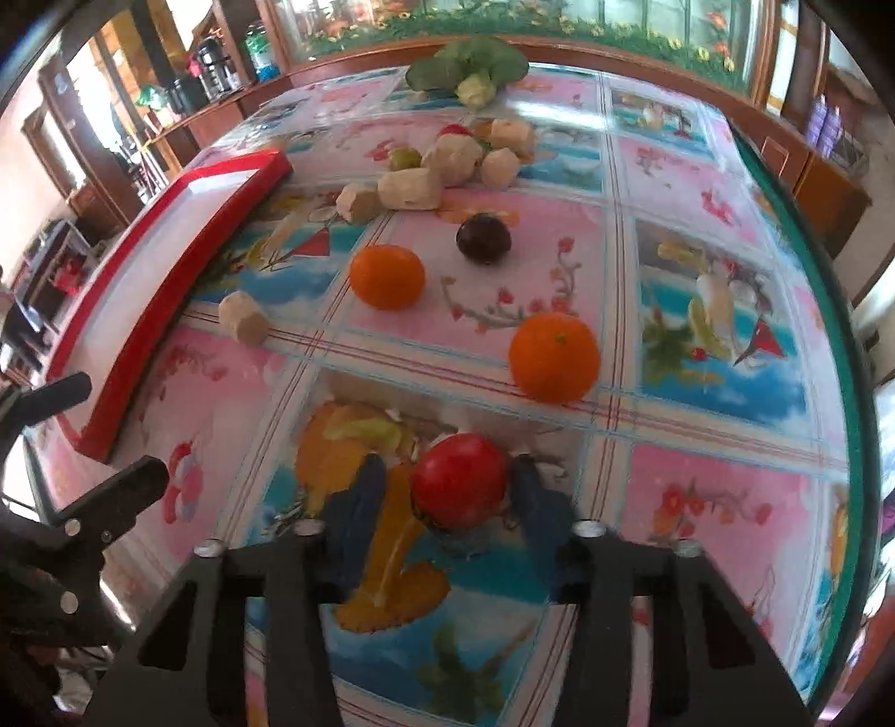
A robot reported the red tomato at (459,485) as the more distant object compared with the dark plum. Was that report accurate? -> No.
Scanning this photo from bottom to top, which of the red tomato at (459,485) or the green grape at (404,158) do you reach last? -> The green grape.
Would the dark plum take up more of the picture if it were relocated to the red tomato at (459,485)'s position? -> Yes.
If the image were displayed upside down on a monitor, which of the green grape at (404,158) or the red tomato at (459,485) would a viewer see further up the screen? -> The red tomato.
